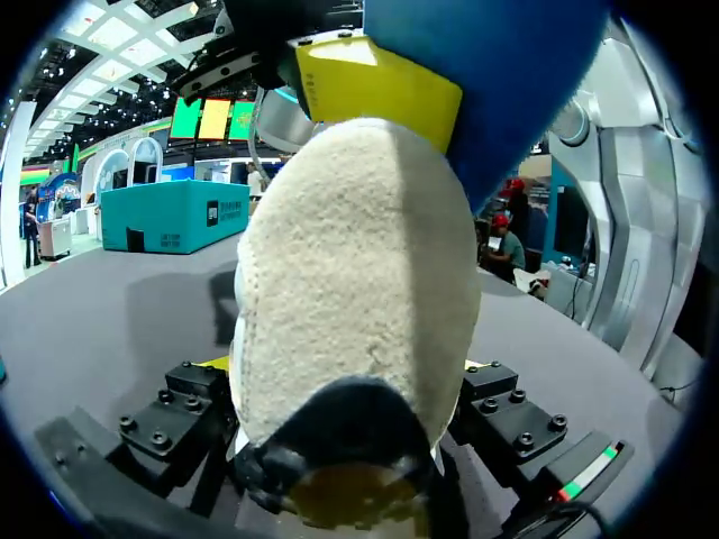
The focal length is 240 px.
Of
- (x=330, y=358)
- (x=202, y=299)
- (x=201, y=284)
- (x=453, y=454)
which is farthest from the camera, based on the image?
(x=201, y=284)

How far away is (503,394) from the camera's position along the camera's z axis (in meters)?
0.059

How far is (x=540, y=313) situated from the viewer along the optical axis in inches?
10.05

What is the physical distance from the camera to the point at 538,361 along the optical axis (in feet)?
0.502

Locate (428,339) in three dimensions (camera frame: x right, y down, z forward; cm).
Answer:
(1.6, 1.5, 4.7)

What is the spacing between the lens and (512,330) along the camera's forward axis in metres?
0.210

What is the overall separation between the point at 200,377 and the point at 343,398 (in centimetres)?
5.1

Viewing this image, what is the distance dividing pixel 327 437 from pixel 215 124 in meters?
6.406

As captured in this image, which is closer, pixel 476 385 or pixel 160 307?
pixel 476 385

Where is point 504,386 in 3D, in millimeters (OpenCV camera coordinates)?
(53, 41, 62)

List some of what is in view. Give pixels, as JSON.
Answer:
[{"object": "insole", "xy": [506, 78]}]

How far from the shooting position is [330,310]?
0.046 meters

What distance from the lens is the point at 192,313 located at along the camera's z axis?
0.186m

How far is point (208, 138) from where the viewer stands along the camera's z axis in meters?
4.332

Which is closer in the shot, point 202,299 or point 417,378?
point 417,378

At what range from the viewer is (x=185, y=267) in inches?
11.93

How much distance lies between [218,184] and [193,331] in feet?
1.360

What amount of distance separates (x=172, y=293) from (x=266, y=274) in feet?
0.825
